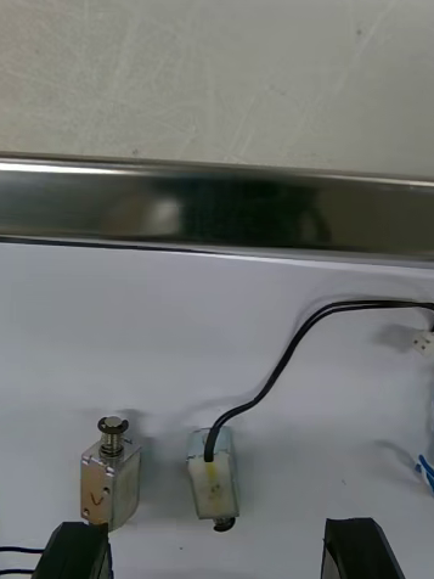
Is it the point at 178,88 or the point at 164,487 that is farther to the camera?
the point at 164,487

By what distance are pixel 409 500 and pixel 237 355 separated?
0.067 metres

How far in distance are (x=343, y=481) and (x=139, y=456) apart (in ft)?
0.181

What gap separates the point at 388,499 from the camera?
12.8 centimetres

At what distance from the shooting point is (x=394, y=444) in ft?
0.399

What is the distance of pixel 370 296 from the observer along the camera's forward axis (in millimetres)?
107

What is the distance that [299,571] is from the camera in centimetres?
13.8

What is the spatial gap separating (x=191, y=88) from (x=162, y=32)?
0.011 m

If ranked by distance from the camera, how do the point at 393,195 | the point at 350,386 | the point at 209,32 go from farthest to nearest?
the point at 350,386, the point at 209,32, the point at 393,195

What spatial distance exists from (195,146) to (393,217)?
4.5cm

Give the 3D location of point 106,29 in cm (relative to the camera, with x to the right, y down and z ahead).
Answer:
(-2.1, -4.9, 9.2)

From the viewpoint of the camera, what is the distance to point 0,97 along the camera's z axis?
96 mm

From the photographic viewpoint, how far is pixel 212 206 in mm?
73

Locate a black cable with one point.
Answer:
[294,344]

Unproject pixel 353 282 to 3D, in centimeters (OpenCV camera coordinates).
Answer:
(3.0, -0.1, 10.5)

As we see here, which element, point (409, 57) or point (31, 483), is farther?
point (31, 483)

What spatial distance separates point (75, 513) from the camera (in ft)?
0.423

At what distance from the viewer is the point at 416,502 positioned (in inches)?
5.07
